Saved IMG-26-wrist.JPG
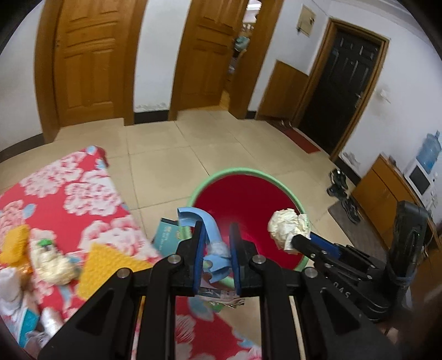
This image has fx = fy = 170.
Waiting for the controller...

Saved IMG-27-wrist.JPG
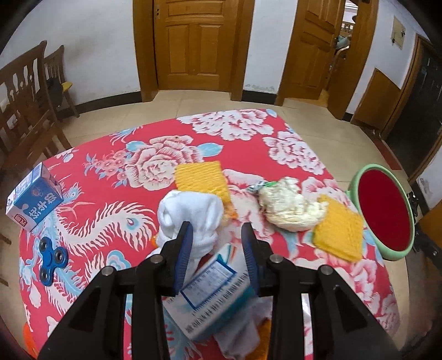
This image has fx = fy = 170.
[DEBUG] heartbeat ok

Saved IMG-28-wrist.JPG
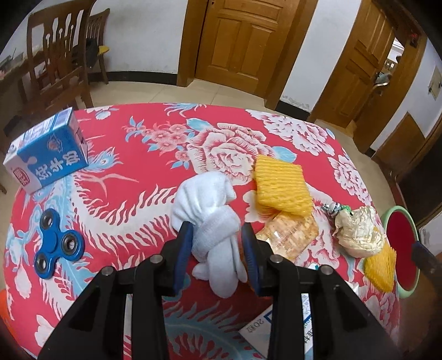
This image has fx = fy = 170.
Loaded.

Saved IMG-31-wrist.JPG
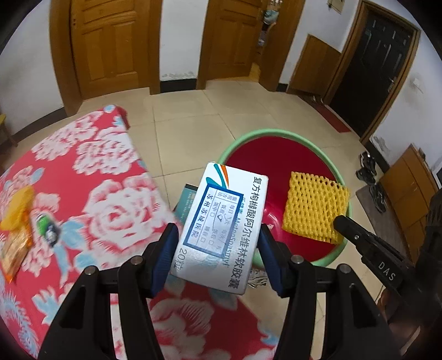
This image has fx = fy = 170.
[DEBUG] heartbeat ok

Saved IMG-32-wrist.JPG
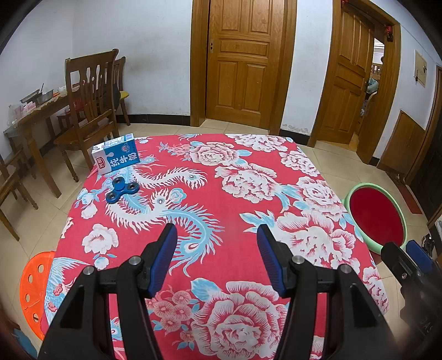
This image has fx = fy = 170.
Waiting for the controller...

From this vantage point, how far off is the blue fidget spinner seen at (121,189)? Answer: 0.29 m
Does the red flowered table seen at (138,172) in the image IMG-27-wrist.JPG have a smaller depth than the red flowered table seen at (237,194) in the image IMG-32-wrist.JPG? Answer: yes
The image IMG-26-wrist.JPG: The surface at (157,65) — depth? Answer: 1.13 m
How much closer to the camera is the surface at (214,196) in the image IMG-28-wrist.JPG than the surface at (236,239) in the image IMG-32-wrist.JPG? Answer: 0.12 m
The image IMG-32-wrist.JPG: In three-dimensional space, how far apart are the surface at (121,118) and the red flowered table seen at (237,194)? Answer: 2.24 m
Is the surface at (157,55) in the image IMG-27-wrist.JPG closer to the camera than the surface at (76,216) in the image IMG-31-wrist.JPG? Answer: no
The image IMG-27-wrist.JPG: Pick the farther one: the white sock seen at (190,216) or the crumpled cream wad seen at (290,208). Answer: the crumpled cream wad
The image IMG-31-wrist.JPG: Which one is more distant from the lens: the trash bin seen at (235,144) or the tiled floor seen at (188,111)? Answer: the tiled floor
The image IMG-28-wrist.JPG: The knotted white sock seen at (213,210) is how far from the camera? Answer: 0.12 m
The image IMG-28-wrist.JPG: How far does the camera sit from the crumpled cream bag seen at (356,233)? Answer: 0.13 m
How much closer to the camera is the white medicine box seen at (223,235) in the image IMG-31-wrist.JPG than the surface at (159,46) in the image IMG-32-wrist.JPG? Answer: 1.18 m
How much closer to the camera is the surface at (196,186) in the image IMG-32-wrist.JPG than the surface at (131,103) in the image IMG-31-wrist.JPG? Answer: 0.91 m
